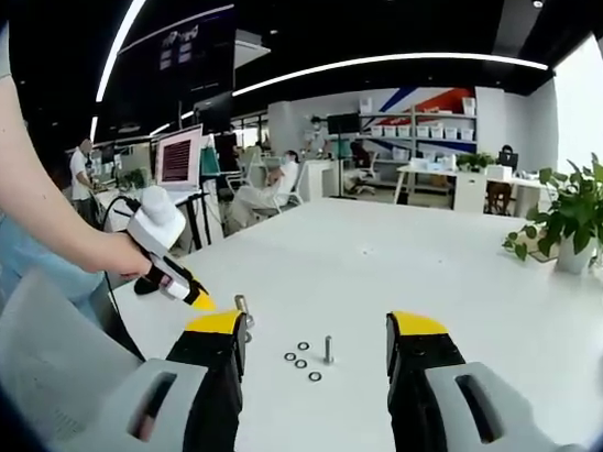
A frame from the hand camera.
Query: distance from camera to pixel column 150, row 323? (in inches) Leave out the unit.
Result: 14.3
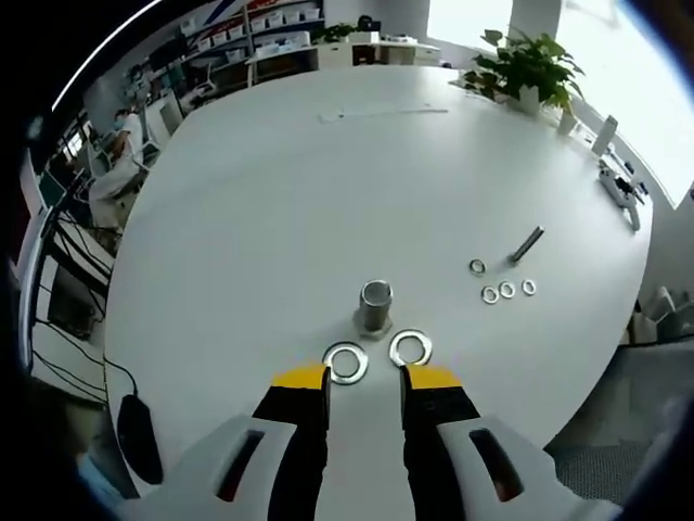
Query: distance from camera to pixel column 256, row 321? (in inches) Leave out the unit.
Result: 7.2
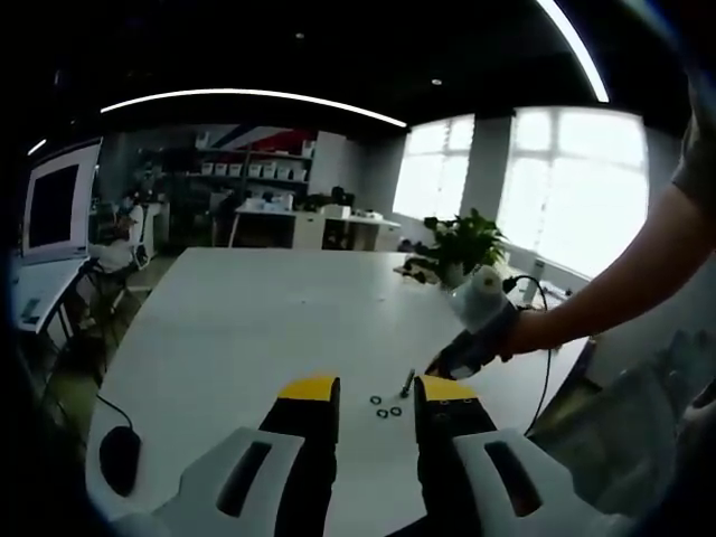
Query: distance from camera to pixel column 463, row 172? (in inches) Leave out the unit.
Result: 121.5
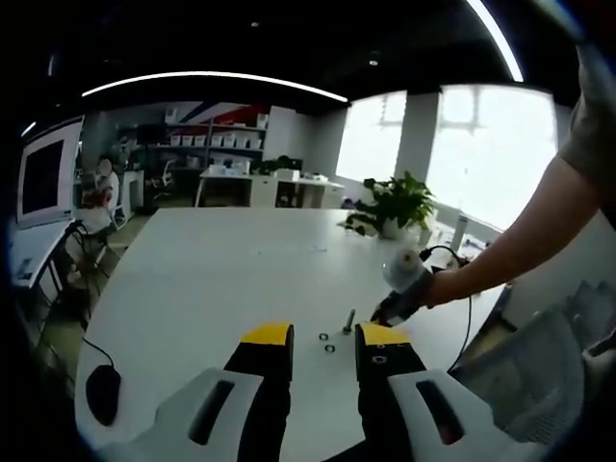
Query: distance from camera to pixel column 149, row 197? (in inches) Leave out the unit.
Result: 127.1
